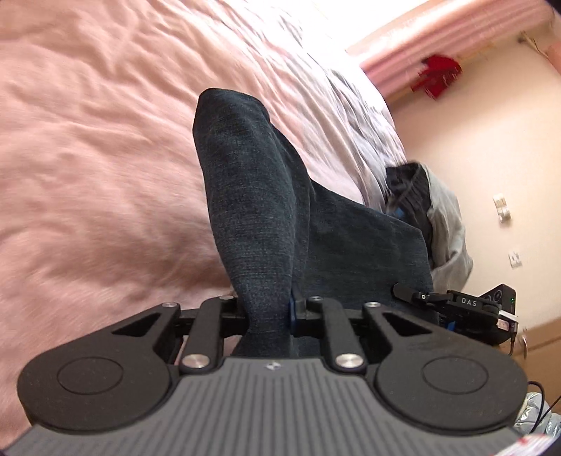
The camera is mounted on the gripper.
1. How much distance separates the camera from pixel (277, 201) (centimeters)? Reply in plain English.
Looking through the camera, pixel (277, 201) is about 13.6 cm away.
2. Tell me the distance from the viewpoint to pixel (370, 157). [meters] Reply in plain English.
The distance between the lens and pixel (370, 157) is 0.777 m.
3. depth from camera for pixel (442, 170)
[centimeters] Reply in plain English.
Measured from the camera, pixel (442, 170) is 161.2 cm away.
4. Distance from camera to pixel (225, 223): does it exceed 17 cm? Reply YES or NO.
NO
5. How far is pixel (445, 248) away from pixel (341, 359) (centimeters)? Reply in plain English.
In the real scene, pixel (445, 248) and pixel (341, 359) are separated by 64.9 cm, point to point.
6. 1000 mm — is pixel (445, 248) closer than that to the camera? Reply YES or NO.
YES
